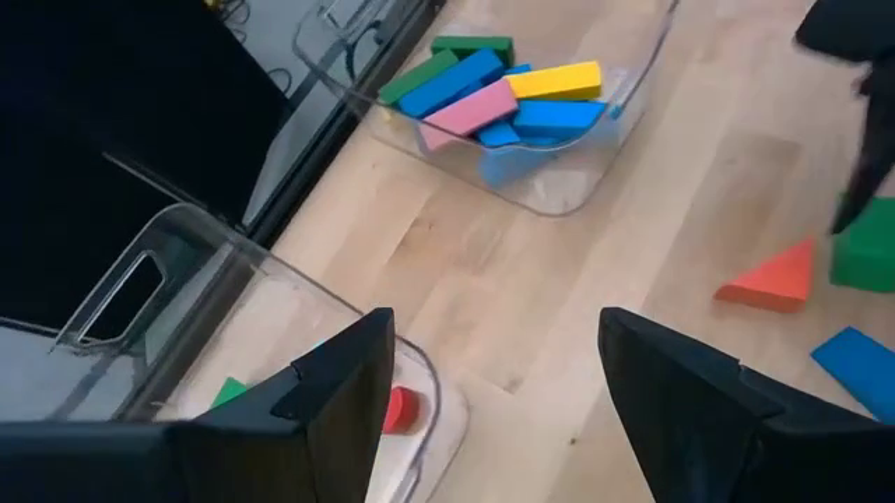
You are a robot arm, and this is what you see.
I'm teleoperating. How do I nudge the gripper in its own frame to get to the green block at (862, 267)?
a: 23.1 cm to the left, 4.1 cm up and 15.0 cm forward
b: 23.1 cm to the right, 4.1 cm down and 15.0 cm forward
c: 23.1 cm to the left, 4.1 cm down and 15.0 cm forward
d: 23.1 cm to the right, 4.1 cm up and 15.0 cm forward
b
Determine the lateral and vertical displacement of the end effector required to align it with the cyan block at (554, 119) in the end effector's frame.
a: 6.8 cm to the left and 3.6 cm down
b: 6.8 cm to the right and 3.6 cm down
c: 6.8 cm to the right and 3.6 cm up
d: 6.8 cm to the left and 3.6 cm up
c
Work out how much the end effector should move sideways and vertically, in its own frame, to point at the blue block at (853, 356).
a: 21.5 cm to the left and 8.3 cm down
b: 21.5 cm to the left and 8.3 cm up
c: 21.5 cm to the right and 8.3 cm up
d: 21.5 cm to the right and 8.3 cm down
d
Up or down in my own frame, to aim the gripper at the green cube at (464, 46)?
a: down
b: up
b
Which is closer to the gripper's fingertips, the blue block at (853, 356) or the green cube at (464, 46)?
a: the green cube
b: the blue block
b
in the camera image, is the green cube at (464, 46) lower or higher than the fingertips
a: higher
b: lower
a
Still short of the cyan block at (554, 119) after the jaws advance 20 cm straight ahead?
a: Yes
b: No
a
